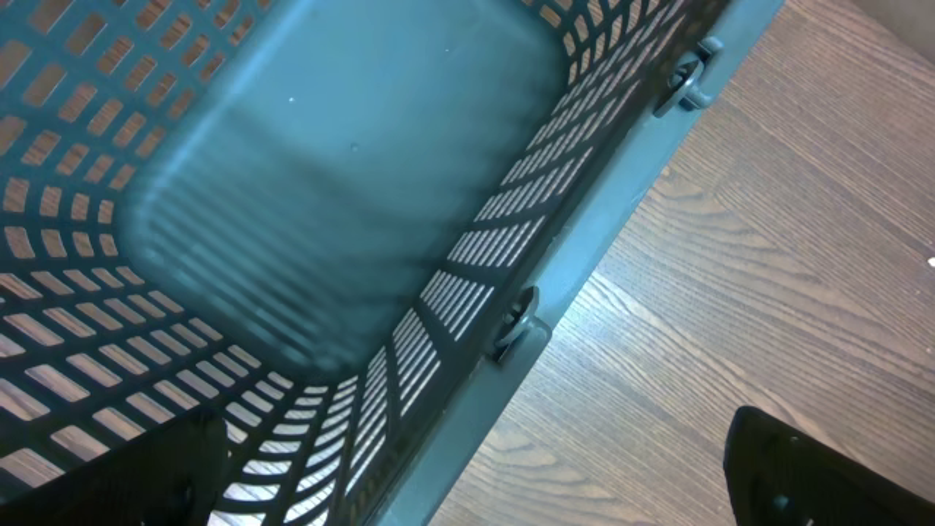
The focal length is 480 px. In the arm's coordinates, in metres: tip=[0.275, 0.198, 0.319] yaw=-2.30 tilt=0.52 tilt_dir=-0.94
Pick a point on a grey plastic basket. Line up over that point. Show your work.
Grey plastic basket: pixel (326, 183)
Spot straight below the gripper: (441, 363)
Offset right in the image ≈ -0.088 m
Offset up in the image ≈ 0.118 m
Image right, in the arm's axes = (cos(yaw), sin(yaw)) = (cos(-2.30), sin(-2.30)) = (-0.666, -0.746)
Image up, in the arm's axes = (-sin(yaw), cos(yaw)) = (0.746, -0.666)
Move = offset right × image right + offset up × image up = -0.088 × (-0.666, -0.746) + 0.118 × (0.746, -0.666) = (0.147, -0.013) m
Target = tip + move = (0.275, 0.198) + (0.147, -0.013) = (0.422, 0.185) m
Length of the move = √(0.147² + (-0.013)²) = 0.148 m
Lined up to begin with (within 0.02 m)? 0.148 ≥ 0.02, so no
